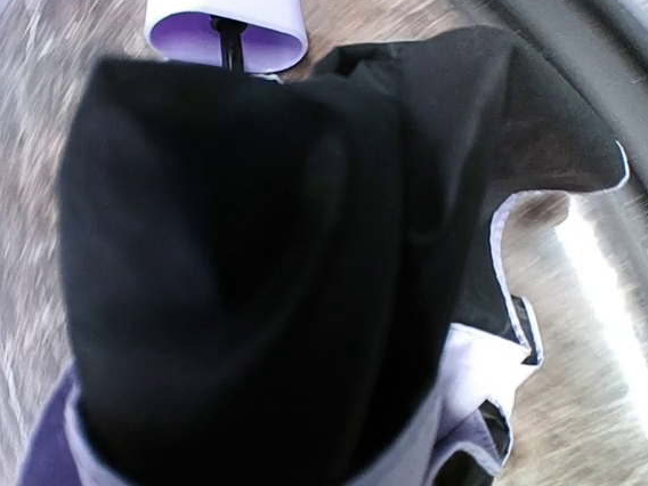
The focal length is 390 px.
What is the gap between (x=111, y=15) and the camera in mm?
187

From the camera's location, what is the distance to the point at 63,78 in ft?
0.656

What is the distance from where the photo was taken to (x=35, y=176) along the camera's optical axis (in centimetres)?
20.0

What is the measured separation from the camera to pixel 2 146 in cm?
23.3

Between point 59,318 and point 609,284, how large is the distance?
0.240 m

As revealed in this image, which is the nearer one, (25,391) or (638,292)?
(638,292)

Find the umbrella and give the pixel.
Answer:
(264, 294)

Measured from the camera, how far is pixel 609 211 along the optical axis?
90 millimetres

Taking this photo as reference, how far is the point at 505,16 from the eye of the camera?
10.4 cm

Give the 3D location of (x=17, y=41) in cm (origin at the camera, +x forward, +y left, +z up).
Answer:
(25.6, 28.7, 19.5)

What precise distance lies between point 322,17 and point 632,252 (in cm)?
12.9

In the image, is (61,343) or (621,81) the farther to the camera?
(61,343)

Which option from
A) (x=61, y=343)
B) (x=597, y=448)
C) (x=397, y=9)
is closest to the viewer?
(x=597, y=448)

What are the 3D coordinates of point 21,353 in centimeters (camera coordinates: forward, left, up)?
(19.5, 19.7, -7.2)

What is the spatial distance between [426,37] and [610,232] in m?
0.083

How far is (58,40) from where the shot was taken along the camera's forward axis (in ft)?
0.698

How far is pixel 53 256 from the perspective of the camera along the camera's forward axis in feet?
0.599

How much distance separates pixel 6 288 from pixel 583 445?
322 millimetres
